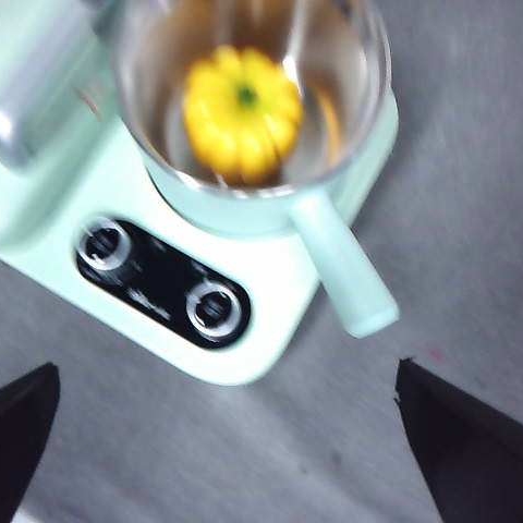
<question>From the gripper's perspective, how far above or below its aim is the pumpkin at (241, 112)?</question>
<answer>I'd say 4.7 cm up.</answer>
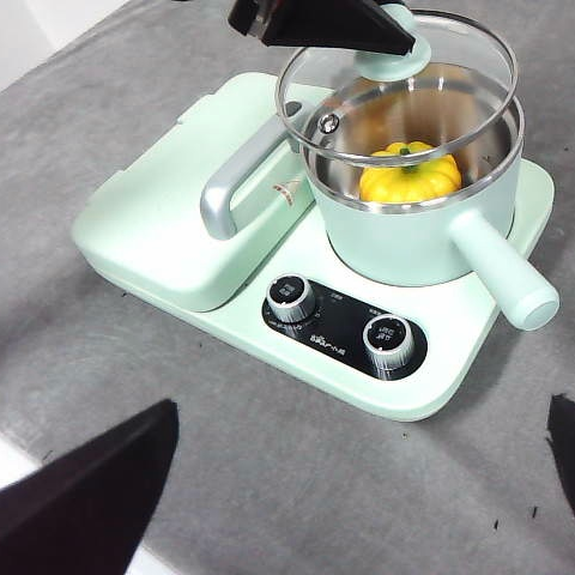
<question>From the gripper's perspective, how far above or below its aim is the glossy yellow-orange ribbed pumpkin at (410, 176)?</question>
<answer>I'd say 0.3 cm up.</answer>
